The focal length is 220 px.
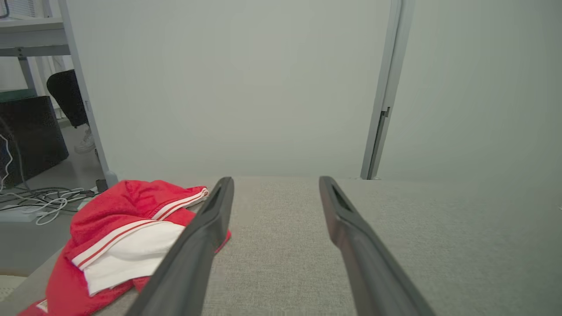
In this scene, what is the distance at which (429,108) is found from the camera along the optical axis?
0.716 meters

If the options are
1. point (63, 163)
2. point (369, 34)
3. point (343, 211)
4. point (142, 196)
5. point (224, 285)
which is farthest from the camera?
point (63, 163)

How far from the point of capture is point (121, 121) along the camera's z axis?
727mm

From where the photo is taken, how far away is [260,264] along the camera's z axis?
26.2 cm

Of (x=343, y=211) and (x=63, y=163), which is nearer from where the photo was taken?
(x=343, y=211)

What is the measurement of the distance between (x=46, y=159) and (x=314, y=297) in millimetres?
1905

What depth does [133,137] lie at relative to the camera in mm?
749

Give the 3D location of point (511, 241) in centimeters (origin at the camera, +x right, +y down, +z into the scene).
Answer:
(33.8, 12.8, 29.8)

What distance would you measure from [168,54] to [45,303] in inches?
25.59

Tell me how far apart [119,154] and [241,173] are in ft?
1.464

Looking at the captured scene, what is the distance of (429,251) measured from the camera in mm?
280

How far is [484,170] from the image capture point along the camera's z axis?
778 mm

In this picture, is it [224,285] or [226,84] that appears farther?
[226,84]

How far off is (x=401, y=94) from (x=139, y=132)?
898 millimetres

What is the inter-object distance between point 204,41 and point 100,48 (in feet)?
1.072

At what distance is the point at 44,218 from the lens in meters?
0.925

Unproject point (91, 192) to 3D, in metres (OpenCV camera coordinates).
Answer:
(-0.962, 0.193, 1.071)

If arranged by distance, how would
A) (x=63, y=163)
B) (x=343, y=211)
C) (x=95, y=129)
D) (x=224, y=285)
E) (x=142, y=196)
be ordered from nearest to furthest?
(x=343, y=211) < (x=224, y=285) < (x=142, y=196) < (x=95, y=129) < (x=63, y=163)

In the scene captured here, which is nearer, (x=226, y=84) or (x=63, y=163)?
(x=226, y=84)

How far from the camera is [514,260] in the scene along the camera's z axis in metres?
0.264

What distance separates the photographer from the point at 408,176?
80.4 centimetres

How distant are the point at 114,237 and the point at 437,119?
0.904 metres

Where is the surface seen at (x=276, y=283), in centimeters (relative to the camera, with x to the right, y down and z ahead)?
(-0.4, 14.3, 23.9)
